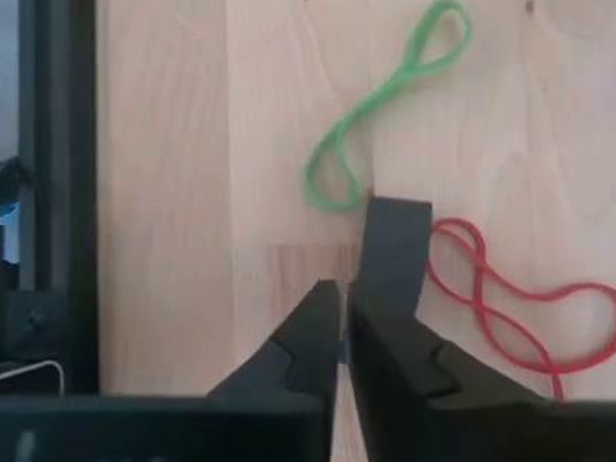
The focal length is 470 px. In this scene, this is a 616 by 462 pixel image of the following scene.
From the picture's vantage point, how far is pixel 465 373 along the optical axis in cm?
6.5

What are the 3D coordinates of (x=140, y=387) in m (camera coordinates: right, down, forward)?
(-0.056, 0.052, 0.154)

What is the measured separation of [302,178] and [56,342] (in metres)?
0.096

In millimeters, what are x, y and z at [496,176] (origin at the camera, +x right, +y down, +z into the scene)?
(57, -16, 142)

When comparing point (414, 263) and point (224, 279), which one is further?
point (224, 279)

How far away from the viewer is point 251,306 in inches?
5.91

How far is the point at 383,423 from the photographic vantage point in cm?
8.0

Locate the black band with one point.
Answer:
[390,246]

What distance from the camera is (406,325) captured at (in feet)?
0.265

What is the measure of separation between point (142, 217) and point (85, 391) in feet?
0.198

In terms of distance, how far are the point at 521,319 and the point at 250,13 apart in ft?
0.420

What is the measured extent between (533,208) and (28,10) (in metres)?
0.180

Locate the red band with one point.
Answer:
[530, 311]

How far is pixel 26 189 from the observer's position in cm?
15.7

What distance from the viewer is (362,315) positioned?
0.090 metres

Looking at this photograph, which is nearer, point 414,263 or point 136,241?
point 414,263

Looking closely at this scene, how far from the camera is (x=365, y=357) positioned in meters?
0.090

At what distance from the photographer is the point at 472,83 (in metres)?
0.144
